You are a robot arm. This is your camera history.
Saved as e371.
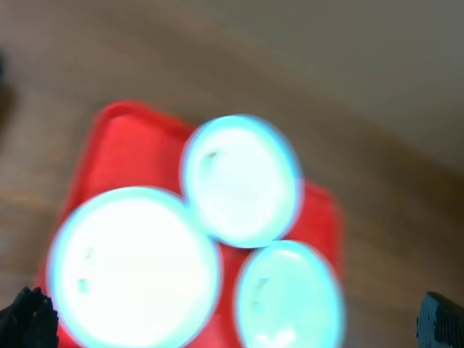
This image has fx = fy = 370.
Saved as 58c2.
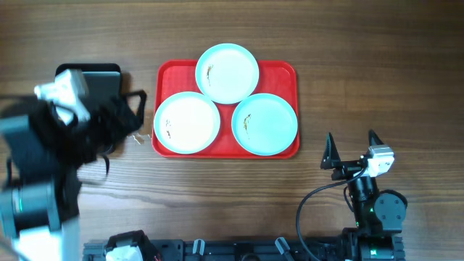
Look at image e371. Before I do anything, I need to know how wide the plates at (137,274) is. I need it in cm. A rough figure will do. About 18 centimetres, judging by the image.
